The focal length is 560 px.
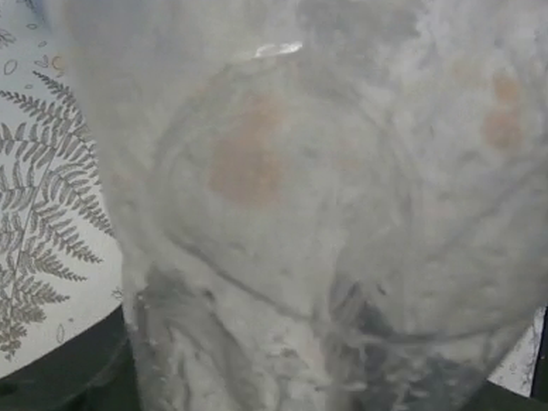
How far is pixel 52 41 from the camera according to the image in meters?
0.323

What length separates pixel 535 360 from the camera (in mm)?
374

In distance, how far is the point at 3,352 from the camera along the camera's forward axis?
0.859 ft

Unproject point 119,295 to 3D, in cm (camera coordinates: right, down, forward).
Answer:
(-8.2, 4.8, 29.0)

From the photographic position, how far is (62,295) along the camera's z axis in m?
0.280

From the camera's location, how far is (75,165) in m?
0.304

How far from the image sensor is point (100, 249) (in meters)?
0.294

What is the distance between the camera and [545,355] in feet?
1.250

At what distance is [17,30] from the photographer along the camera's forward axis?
0.317 m

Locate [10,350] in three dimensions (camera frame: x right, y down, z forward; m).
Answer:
(-0.128, 0.071, 0.263)

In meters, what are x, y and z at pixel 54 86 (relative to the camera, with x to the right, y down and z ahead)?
(-0.126, -0.068, 0.314)

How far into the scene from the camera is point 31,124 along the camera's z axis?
0.993 ft
